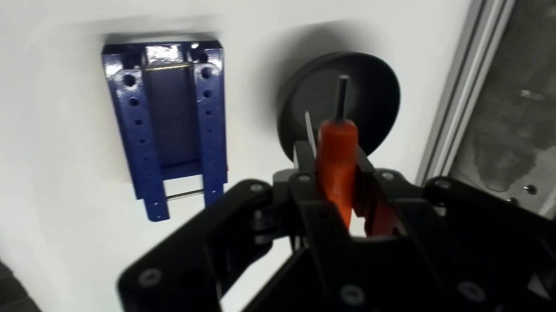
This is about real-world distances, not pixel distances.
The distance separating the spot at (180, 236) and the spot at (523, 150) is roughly 21.0 inches.
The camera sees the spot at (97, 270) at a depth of 18.1 inches.
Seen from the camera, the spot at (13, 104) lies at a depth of 13.0 inches.
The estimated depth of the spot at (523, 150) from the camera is 18.2 inches.
